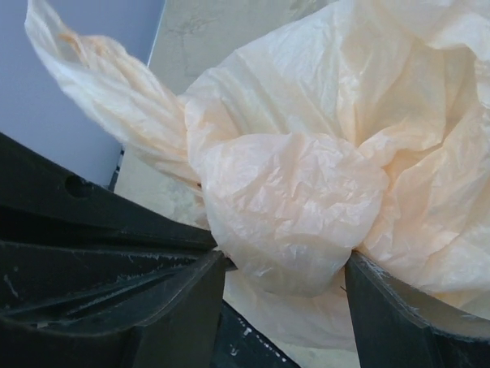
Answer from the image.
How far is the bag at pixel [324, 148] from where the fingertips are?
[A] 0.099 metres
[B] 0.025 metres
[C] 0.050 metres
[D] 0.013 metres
[C]
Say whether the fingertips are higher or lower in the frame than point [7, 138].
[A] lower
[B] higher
[A]
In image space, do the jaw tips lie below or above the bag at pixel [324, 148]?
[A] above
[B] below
[B]
